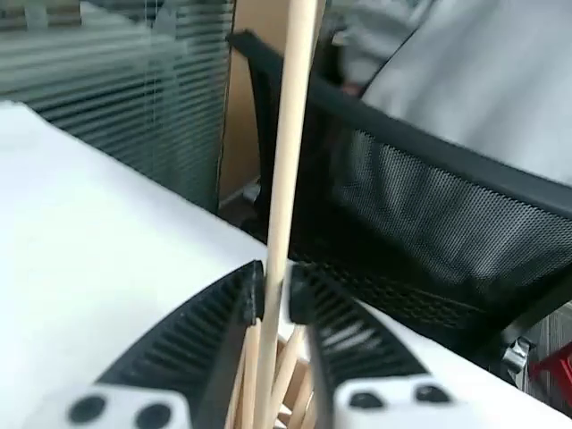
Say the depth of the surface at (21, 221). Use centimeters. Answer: ~43.4 centimeters.
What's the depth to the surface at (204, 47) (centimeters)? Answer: ~80.0 centimeters.
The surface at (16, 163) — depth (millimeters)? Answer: ~504 millimeters.
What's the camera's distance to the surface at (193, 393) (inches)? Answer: ~3.2 inches.
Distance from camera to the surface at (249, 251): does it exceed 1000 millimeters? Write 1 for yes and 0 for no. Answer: 0
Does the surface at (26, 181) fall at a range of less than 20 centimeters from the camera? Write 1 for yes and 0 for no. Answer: 0
